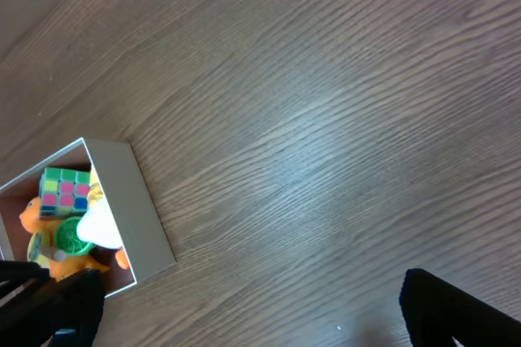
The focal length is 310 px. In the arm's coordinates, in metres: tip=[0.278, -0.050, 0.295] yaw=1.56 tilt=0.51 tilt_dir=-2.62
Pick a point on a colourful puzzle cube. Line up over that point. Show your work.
Colourful puzzle cube: at (65, 183)
Where the gripper would land: (316, 201)
Error right in the picture ≈ -0.330 m
Error up in the picture ≈ 0.019 m
Picture right, in the arm's axes = (cos(yaw), sin(yaw)) = (cos(1.56), sin(1.56)) = (0.011, 1.000)
Picture up, in the arm's axes = (-sin(yaw), cos(yaw)) = (-1.000, 0.011)
Move = error right · picture right + error up · picture up = -0.330 · (0.011, 1.000) + 0.019 · (-1.000, 0.011) = (-0.023, -0.330) m
Goal = tip + move = (0.278, -0.050) + (-0.023, -0.330) = (0.255, -0.380) m
Distance to move = √((-0.023)² + (-0.330)²) = 0.331 m
Already lined up (within 0.02 m)? 0.331 ≥ 0.02, so no
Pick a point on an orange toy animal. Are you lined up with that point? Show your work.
Orange toy animal: at (71, 263)
Where the gripper would land: (316, 201)
Error right in the picture ≈ -0.330 m
Error up in the picture ≈ -0.093 m
Picture right, in the arm's axes = (cos(yaw), sin(yaw)) = (cos(1.56), sin(1.56)) = (0.011, 1.000)
Picture up, in the arm's axes = (-sin(yaw), cos(yaw)) = (-1.000, 0.011)
Move = error right · picture right + error up · picture up = -0.330 · (0.011, 1.000) + (-0.093) · (-1.000, 0.011) = (0.089, -0.331) m
Goal = tip + move = (0.278, -0.050) + (0.089, -0.331) = (0.367, -0.381) m
Distance to move = √(0.089² + (-0.331)²) = 0.343 m
Lined up (within 0.02 m)? 0.343 ≥ 0.02, so no
